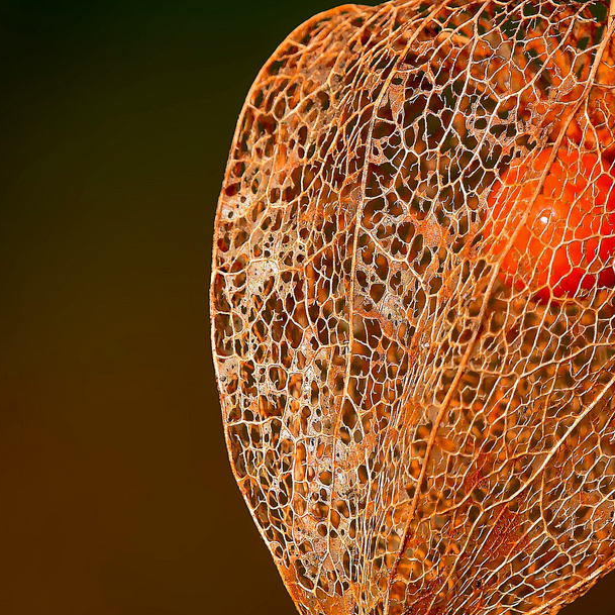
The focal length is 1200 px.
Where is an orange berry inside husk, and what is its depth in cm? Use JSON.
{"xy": [560, 220], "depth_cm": 8.9}
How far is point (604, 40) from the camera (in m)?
0.094
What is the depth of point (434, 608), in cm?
9.5
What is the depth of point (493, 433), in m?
0.092
